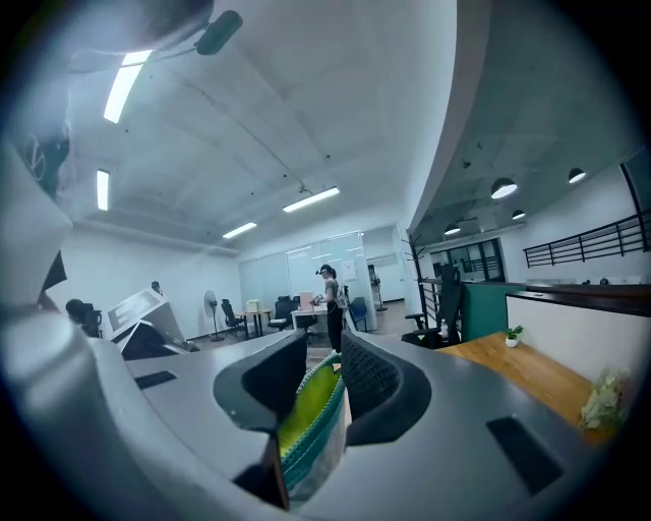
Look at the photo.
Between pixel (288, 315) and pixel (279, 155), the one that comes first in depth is pixel (279, 155).
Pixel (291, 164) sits 2.99 m from the camera.
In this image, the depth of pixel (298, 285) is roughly 4.13 m.
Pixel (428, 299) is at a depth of 2.63 m.
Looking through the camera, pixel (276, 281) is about 4.41 m away.
